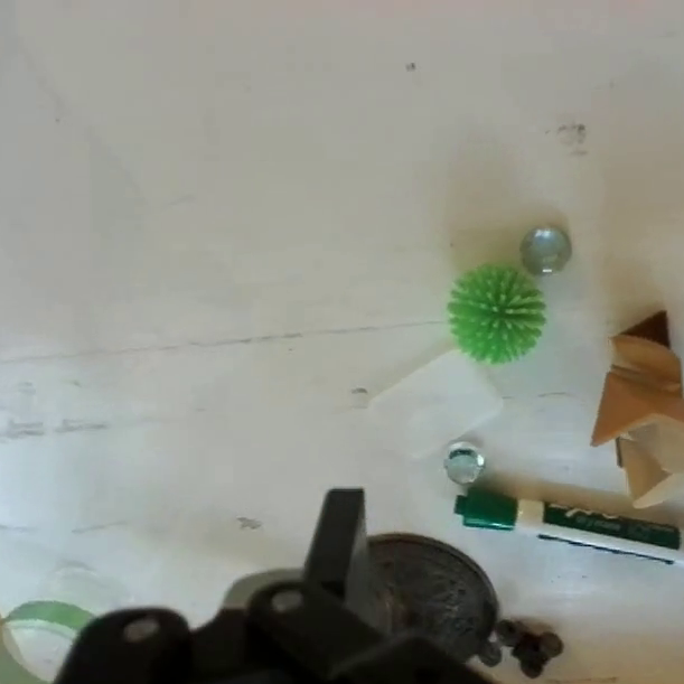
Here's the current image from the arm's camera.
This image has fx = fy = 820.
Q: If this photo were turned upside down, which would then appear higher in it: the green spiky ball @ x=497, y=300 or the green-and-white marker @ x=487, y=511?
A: The green-and-white marker.
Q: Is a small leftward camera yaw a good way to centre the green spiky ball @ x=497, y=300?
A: No.
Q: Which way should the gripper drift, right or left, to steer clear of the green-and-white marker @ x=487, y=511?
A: Left.
